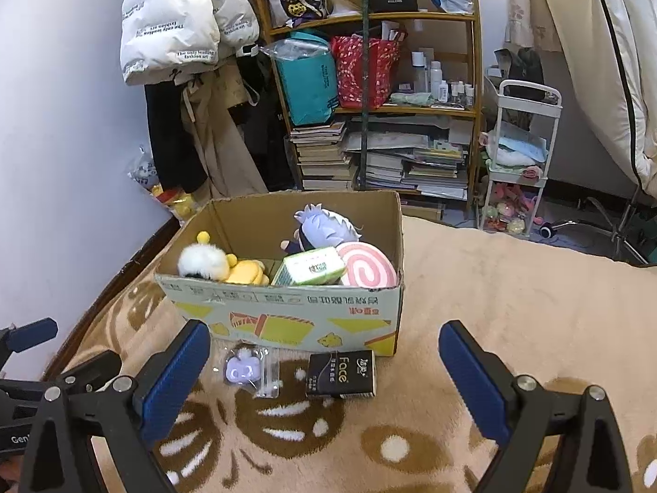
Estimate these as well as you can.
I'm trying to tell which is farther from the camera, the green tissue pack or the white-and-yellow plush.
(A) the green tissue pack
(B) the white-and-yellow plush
B
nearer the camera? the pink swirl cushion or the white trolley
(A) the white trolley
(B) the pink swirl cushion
B
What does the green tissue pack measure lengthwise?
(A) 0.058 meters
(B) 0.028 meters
A
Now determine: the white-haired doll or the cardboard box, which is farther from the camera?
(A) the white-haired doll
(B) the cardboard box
A
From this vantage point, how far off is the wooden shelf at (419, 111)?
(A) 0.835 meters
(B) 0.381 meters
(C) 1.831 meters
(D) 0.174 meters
A
